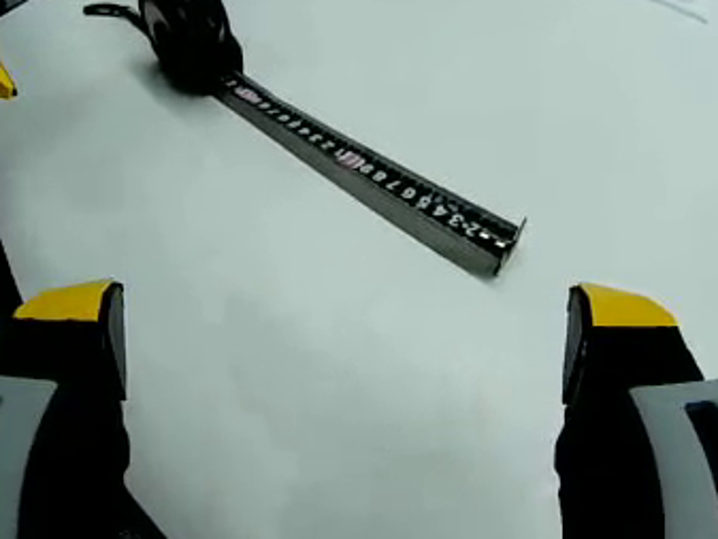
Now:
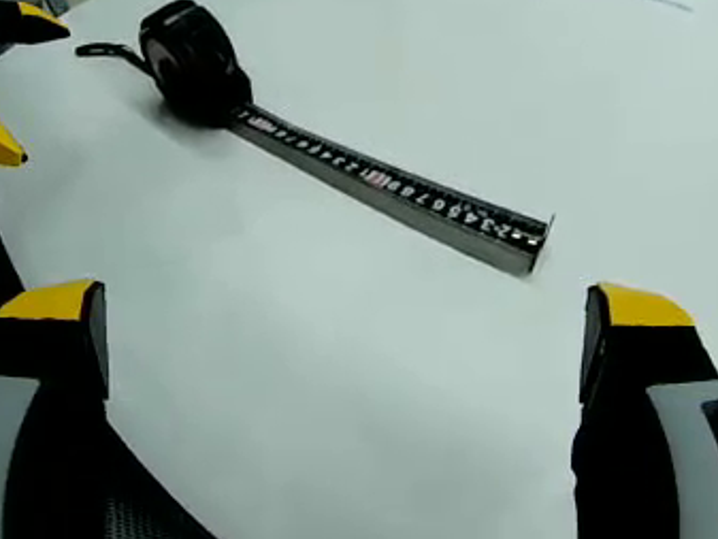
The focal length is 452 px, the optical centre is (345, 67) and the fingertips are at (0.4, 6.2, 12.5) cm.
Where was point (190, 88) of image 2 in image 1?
[180, 51]
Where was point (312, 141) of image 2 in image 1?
[293, 115]
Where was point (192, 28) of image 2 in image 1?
out of view
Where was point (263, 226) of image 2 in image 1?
[240, 200]
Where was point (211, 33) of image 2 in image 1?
out of view
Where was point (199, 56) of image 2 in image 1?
[190, 21]
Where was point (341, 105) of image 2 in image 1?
[331, 83]
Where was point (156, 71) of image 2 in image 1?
[151, 33]
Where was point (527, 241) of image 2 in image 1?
[495, 243]
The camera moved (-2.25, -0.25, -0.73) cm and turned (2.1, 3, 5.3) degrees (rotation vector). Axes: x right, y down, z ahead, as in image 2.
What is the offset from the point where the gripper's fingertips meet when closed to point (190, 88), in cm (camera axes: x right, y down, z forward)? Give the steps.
Same point in image 1: (180, 51)
Lens distortion: small
With the camera's turn undone = (180, 51) rotated by (-2.1, -3, -5.3) degrees = (153, 84)
Disparity in x = 153 - 190 = -37 px
Pixels from centre = 153 - 345 = -192 px
Depth = (focal length * move right - pixels from centre * move ahead) / disparity = (452 * (-2.25) - (-192) * (-0.73)) / (-37) = (-1017 - 140.16) / (-37) = -1157.16 / (-37) = 31.3 cm
Right of the camera ~ -11.2 cm
Down from the camera ~ 1.5 cm
Offset = (right, down, depth) - fingertips = (-11.2, 1.5, 31.3) - (0.4, 6.2, 12.5) = (-11.6, -4.7, 18.8) cm
Would the fingertips close on that exact spot? no
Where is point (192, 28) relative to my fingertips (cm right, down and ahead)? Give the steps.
Same point in image 1: out of view, so can't triangulate
Depth ~ 30.6 cm
Right of the camera ~ -10.8 cm
Down from the camera ~ -2.8 cm
Offset = (right, down, depth) - fingertips = (-10.8, -2.8, 30.6) - (0.4, 6.2, 12.5) = (-11.2, -9.0, 18.1) cm
Would the fingertips close on that exact spot? no
